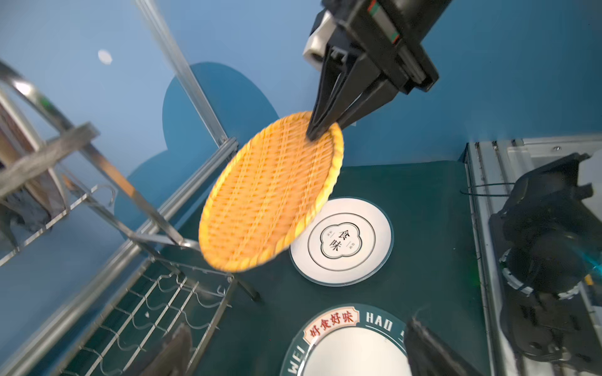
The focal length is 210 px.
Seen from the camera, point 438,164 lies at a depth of 478 millimetres.
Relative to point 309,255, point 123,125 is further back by 104 millimetres.
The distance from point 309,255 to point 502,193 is 360 millimetres.
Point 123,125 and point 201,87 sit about 246 millimetres from each other.
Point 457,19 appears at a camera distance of 362 millimetres.
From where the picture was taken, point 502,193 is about 374 millimetres away.
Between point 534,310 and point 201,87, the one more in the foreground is point 534,310.
